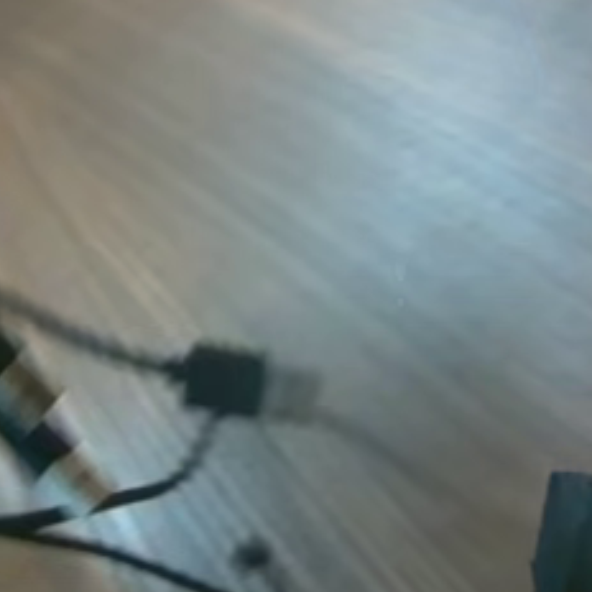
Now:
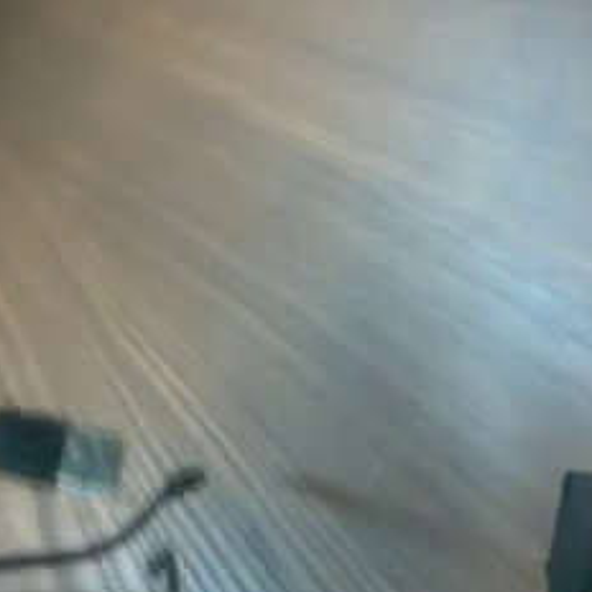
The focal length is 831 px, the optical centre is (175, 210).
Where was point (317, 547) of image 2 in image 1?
[304, 452]
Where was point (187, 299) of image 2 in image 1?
[167, 200]
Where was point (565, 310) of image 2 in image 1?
[578, 219]
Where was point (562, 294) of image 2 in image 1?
[576, 203]
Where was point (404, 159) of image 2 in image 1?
[409, 60]
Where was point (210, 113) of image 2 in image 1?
[195, 6]
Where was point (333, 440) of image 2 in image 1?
[323, 346]
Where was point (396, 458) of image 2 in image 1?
[391, 364]
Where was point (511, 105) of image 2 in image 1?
[529, 7]
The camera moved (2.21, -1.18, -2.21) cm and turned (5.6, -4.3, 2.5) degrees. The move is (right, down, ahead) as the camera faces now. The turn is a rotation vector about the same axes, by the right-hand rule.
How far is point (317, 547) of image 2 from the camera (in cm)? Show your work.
In image 1: (304, 452)
Lens distortion: small
Without the rotation = (304, 452) rotated by (-5.6, 4.3, -2.5) degrees = (387, 540)
Shift in x = 387 − 317 = 70 px
Pixels from centre = 387 − 175 = 212 px
Depth = (focal length × move right − pixels from centre × move ahead) / shift = (831 × 2.21 − 212 × (-2.21)) / 70 = (1836.51 − (-468.52)) / 70 = 2305.03 / 70 = 32.9 cm
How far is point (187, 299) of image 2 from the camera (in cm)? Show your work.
In image 1: (167, 200)
Lens distortion: small
Without the rotation = (167, 200) rotated by (-5.6, 4.3, -2.5) degrees = (231, 280)
Shift in x = 231 − 187 = 44 px
Pixels from centre = 231 − 175 = 56 px
Depth = (focal length × move right − pixels from centre × move ahead) / shift = (831 × 2.21 − 56 × (-2.21)) / 44 = (1836.51 − (-123.76)) / 44 = 1960.27 / 44 = 44.6 cm
